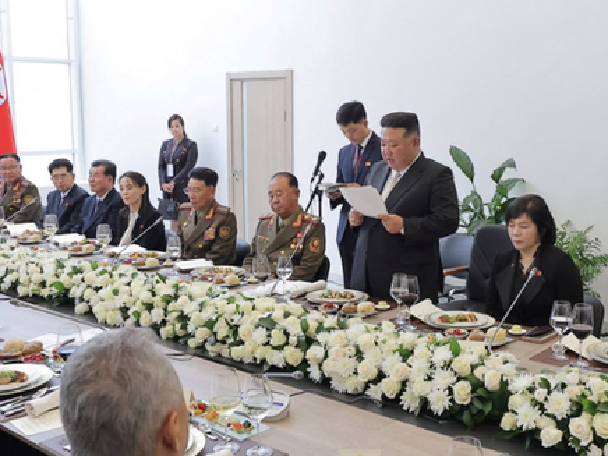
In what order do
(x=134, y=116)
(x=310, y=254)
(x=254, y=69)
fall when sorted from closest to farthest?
(x=310, y=254) < (x=254, y=69) < (x=134, y=116)

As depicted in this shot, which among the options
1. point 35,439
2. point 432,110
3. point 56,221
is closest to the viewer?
point 35,439

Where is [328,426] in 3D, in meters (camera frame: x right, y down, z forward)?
(0.07, 0.58, 2.21)

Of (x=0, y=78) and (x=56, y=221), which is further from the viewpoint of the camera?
(x=0, y=78)

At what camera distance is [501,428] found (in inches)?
86.2

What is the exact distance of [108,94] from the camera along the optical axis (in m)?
10.2

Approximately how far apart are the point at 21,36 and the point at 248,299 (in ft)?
27.4

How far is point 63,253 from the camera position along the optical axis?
4775 mm

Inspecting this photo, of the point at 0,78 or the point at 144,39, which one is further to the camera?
the point at 144,39

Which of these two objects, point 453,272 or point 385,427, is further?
point 453,272

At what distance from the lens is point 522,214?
3557mm

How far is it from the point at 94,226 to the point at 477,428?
4.73 m

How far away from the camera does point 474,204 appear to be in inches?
256

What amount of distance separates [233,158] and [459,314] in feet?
19.5

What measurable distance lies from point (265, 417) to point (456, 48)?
5.21 m

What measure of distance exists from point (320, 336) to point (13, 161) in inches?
209

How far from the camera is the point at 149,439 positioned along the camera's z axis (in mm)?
1215

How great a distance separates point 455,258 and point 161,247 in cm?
223

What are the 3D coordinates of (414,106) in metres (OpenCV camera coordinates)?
(1.00, -1.12, 7.10)

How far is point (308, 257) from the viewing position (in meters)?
4.51

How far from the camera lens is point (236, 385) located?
6.88 ft

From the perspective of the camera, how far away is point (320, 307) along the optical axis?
11.1 ft

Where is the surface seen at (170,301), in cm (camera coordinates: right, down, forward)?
(-56, 31, 309)
